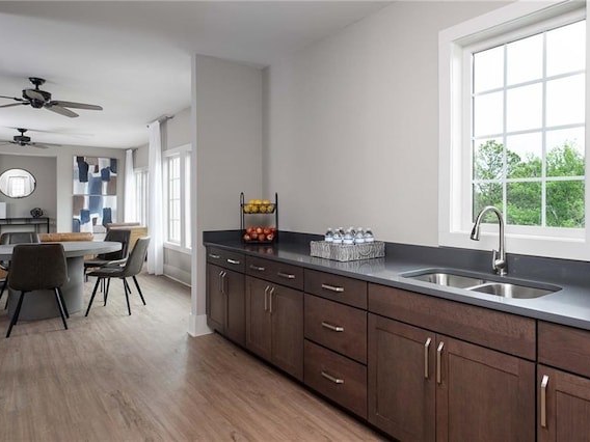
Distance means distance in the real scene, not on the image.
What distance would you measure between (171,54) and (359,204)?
229cm

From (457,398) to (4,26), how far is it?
3977 millimetres

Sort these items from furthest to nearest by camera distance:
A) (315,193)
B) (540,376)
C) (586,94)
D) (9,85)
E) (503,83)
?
(9,85) > (315,193) > (503,83) > (586,94) > (540,376)

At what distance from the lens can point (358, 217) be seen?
10.2 ft

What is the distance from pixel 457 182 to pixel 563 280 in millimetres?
786

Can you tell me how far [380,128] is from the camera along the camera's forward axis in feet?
9.58

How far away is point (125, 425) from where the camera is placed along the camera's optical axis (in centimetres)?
225

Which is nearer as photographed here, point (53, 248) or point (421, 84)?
point (421, 84)

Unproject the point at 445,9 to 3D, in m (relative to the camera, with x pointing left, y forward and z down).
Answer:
(-0.88, 2.49, -1.24)

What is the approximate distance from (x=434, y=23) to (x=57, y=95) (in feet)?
15.8

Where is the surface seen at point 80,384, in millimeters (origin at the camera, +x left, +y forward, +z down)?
(1426, 2770, 1088)

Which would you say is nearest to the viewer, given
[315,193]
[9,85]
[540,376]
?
[540,376]

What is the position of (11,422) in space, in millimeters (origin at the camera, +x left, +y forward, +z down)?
(1546, 2270, 1104)

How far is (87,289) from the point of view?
5.92m

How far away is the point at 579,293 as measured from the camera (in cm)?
172

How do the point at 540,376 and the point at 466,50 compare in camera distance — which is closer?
the point at 540,376

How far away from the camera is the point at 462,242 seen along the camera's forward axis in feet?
7.80

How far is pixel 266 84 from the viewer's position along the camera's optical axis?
164 inches

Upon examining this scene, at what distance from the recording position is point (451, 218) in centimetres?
245

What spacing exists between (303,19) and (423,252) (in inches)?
75.4

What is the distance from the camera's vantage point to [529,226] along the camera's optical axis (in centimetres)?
220

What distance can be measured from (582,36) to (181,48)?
299 cm

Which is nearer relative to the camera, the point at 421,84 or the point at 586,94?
the point at 586,94
